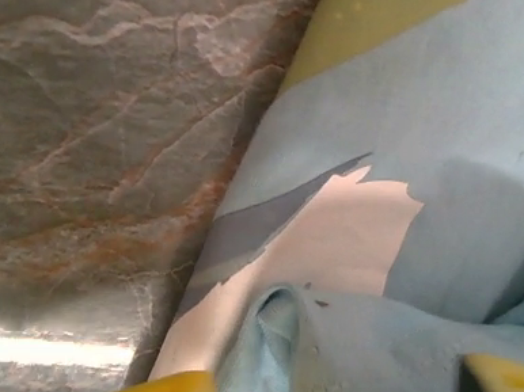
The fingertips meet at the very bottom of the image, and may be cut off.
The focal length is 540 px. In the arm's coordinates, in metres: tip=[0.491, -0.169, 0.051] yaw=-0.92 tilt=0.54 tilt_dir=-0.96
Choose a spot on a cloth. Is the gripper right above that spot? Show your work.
Cloth: at (507, 158)
Spot straight below the gripper: (312, 355)
Offset right in the picture ~ 0.065 m
Offset up in the picture ~ 0.019 m
Picture right, in the arm's axes = (cos(yaw), sin(yaw)) = (cos(-0.92), sin(-0.92)) = (0.606, -0.796)
Picture up, in the arm's axes = (-sin(yaw), cos(yaw)) = (0.796, 0.606)
Move = offset right * picture right + offset up * picture up = 0.065 * (0.606, -0.796) + 0.019 * (0.796, 0.606) = (0.055, -0.040) m
Target = tip + move = (0.491, -0.169) + (0.055, -0.040) = (0.546, -0.209) m
Length of the move = sqrt(0.055**2 + (-0.040)**2) = 0.068 m
Lined up (within 0.02 m)? 0.068 >= 0.02, so no
